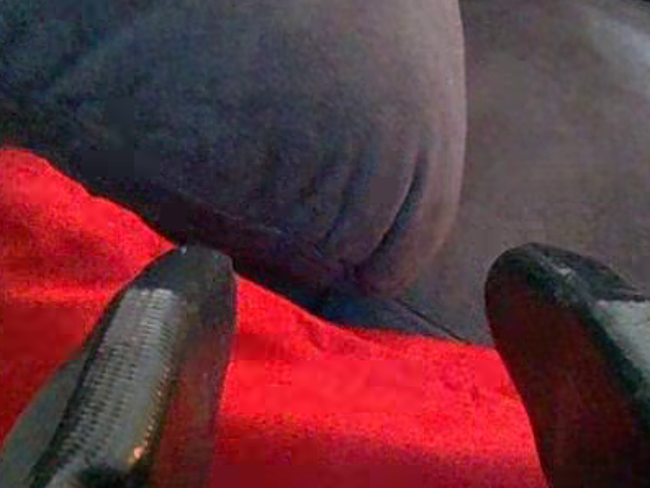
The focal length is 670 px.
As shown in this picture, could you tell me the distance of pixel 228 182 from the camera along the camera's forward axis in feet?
0.669

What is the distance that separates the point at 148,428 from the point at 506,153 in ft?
1.106

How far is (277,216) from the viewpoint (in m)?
0.215

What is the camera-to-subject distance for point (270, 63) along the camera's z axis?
0.634 feet

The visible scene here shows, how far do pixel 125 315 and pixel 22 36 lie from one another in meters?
0.137

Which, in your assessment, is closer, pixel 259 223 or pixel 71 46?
pixel 71 46

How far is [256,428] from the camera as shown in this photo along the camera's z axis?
0.532ft

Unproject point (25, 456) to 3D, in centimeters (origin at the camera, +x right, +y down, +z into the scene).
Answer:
(-2.8, 2.0, 6.1)

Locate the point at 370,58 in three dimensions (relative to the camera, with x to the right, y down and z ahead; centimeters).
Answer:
(1.5, -6.0, 21.0)

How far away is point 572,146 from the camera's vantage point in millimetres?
387

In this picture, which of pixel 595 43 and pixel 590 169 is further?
pixel 595 43

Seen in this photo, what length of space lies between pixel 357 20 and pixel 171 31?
6.1 centimetres

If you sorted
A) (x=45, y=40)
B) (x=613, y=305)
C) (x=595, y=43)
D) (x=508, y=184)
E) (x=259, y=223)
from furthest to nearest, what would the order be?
1. (x=595, y=43)
2. (x=508, y=184)
3. (x=259, y=223)
4. (x=45, y=40)
5. (x=613, y=305)

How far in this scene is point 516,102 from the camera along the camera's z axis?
0.401 meters

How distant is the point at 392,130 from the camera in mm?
219

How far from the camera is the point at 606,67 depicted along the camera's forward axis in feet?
1.503

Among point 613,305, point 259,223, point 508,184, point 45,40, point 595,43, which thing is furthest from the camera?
point 595,43

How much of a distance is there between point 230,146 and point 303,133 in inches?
0.91

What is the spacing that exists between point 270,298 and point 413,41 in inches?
4.19

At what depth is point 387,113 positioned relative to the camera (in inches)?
8.52

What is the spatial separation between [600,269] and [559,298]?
11mm

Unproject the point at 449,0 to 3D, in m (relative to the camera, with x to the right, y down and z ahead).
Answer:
(0.055, -0.106, 0.284)

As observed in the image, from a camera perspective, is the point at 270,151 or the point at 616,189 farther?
the point at 616,189
